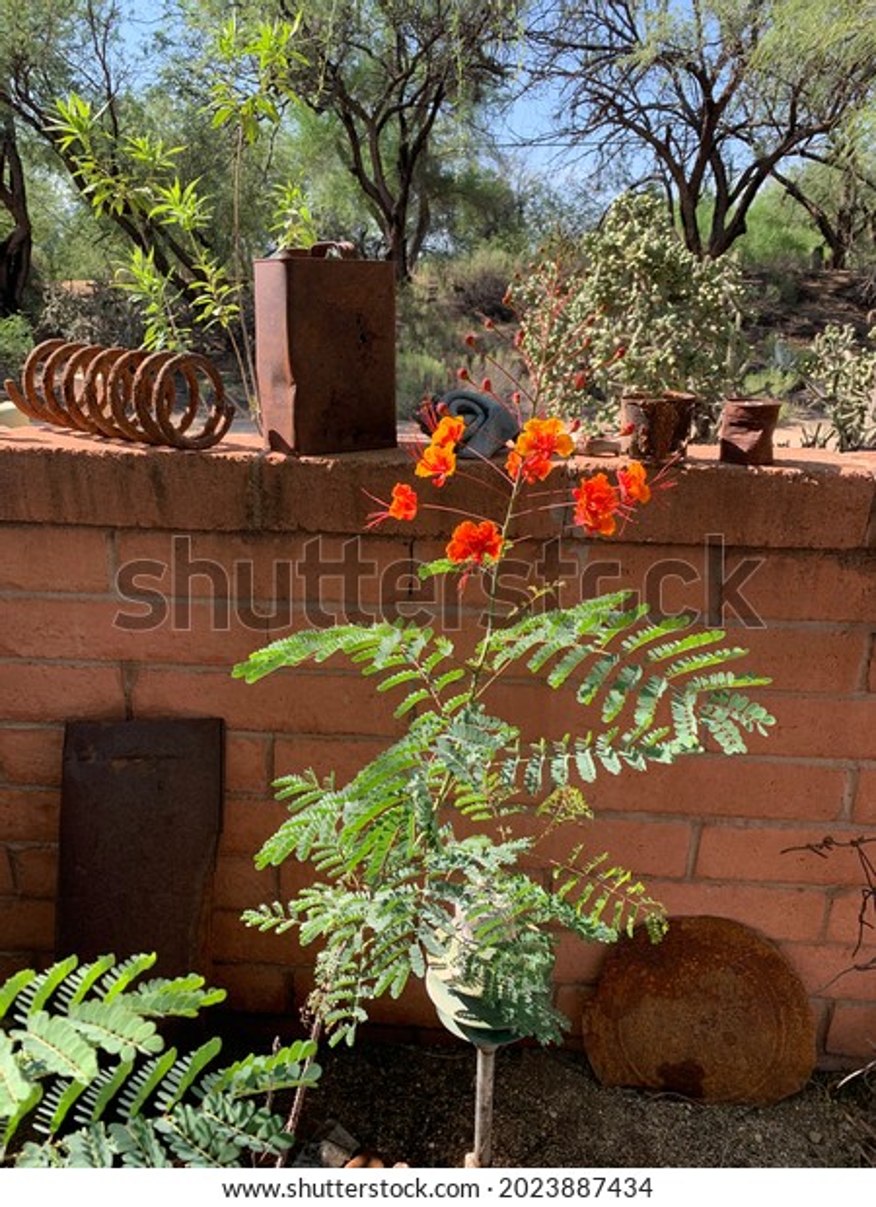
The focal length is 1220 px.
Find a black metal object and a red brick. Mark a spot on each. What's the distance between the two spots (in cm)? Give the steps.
Black metal object: at (139, 838), depth ≈ 163.7 cm
Red brick: at (275, 571), depth ≈ 159.6 cm
Gap in the image plane ≈ 40.2 cm
Depth gap = 163.7 − 159.6 = 4.1 cm
Total distance = √(gap in the image plane² + depth gap²) = √(40.2² + 4.1²) = 40.4 cm
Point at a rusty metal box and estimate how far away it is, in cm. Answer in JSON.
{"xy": [326, 353], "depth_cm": 154.7}
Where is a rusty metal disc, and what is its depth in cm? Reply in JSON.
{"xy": [701, 1015], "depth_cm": 168.8}
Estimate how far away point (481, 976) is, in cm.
132.5
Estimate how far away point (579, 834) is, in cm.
168.3
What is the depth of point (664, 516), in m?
1.54
